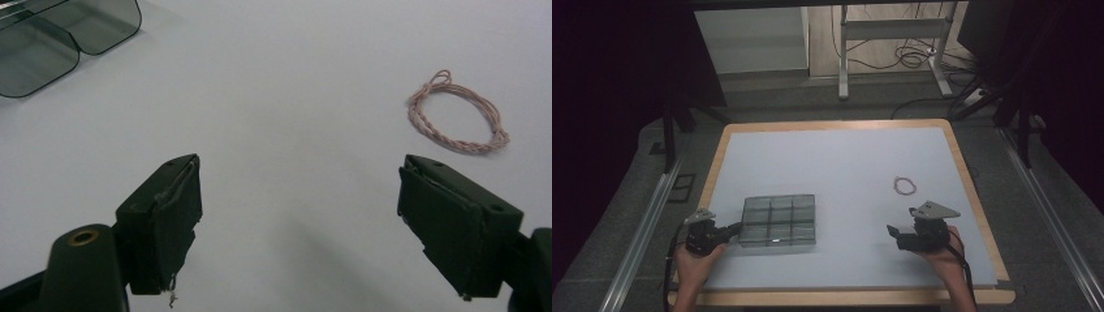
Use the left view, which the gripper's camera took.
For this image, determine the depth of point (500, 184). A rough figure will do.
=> Roughly 6in.
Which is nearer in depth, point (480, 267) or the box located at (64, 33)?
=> Point (480, 267).
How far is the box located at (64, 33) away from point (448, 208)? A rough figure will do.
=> Roughly 10in.
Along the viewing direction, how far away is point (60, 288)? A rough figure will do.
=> Roughly 2in.
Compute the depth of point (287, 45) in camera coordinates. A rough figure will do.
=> Roughly 9in.
